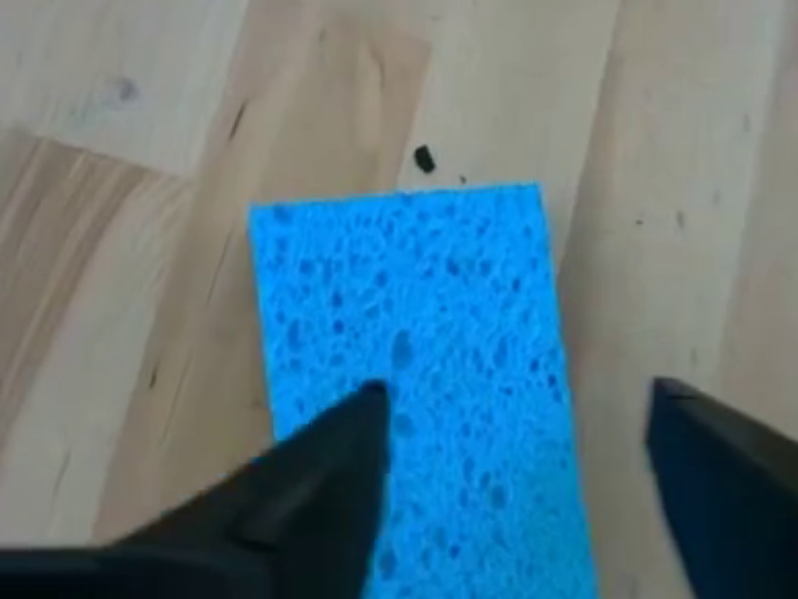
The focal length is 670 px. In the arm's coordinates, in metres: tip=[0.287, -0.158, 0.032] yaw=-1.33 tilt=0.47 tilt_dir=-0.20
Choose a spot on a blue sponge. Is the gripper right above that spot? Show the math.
Blue sponge: at (404, 276)
Going straight down, the gripper lands at: (489, 395)
Error right in the picture ~ -0.017 m
Error up in the picture ~ 0.023 m
Picture right, in the arm's axes = (cos(yaw), sin(yaw)) = (cos(-1.33), sin(-1.33)) = (0.238, -0.971)
Picture up, in the arm's axes = (-sin(yaw), cos(yaw)) = (0.971, 0.238)
Move = error right * picture right + error up * picture up = -0.017 * (0.238, -0.971) + 0.023 * (0.971, 0.238) = (0.018, 0.022) m
New position = tip + move = (0.287, -0.158) + (0.018, 0.022) = (0.305, -0.136) m
Distance to move = sqrt(0.018**2 + 0.022**2) = 0.028 m
Lined up (within 0.02 m)? 0.028 >= 0.02, so no
